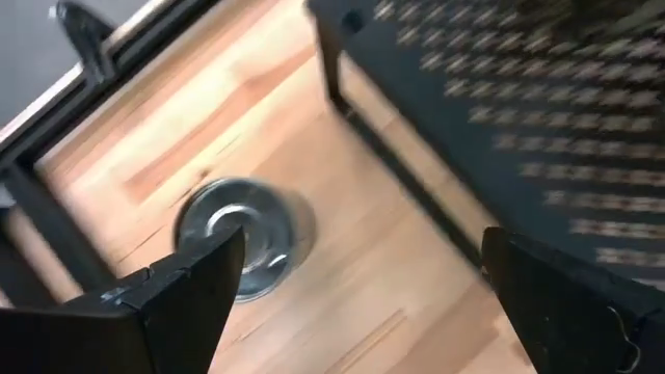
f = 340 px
[request] More than 20 inches between the camera and the spot at pixel (121, 26)?
[reply] No.
[request] Judging from the image, how far is the spot at pixel (434, 164) from the spot at pixel (121, 26)?
[reply] 11.7 inches.
[request] Can you tell how much farther the camera is from the spot at pixel (434, 164) than from the spot at pixel (522, 136)?
[reply] 5.3 inches.
[request] What's the distance between the spot at pixel (522, 136) and the spot at pixel (309, 352)?
[reply] 9.1 inches.
